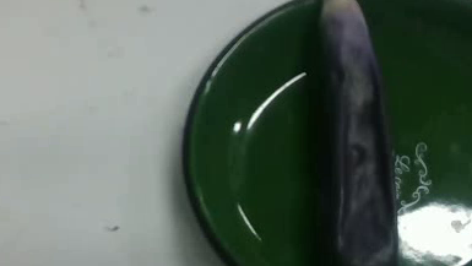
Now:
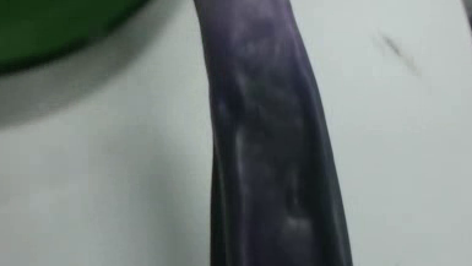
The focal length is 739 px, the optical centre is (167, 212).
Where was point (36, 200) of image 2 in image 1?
out of view
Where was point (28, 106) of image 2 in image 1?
out of view
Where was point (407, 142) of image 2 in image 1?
out of view
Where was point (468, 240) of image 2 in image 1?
out of view
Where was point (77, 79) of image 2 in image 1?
out of view
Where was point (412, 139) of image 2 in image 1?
out of view
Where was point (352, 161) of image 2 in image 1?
out of view
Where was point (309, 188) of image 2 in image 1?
out of view
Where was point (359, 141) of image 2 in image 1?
out of view
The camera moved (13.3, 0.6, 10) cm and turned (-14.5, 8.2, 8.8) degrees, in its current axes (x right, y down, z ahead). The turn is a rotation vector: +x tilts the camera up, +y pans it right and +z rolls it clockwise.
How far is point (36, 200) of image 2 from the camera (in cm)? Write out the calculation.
In image 1: out of view, so can't triangulate
Estimated depth ≈ 30.6 cm
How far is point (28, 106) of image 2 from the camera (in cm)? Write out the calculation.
In image 1: out of view, so can't triangulate
Estimated depth ≈ 31.4 cm
